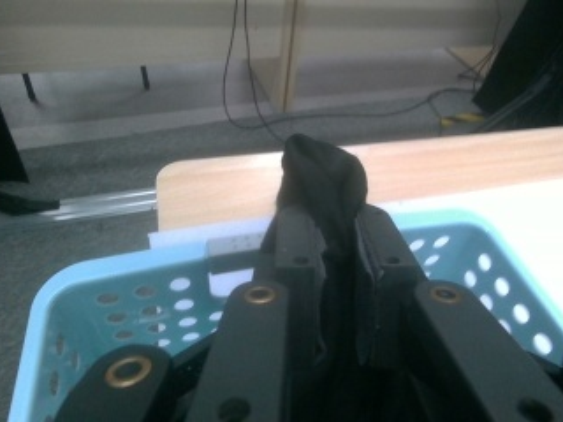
**Question:** What depth would a depth sensor at the camera report for the spot at pixel column 231, row 58? Measure in centimetres. Answer in a sentence.
**Answer:** It's roughly 130 cm from the lens.

**Question:** I'd like to know the distance between the spot at pixel column 0, row 215 and the spot at pixel column 398, row 80. Measure in centimetres. Answer in a sentence.
**Answer:** It comes to 168 cm.

**Question:** between the spot at pixel column 0, row 215 and the spot at pixel column 275, row 72 which is further from camera
Answer in a sentence.
**Answer:** The spot at pixel column 275, row 72 lies farther out.

**Question:** distance from camera to the spot at pixel column 398, row 80? Measure in centimetres. Tell me briefly.
**Answer:** About 183 cm from the camera.

**Question:** Estimate the distance from the camera to the spot at pixel column 291, row 109. Measure in centimetres. Tell me briefly.
**Answer:** Depth: 158 cm.

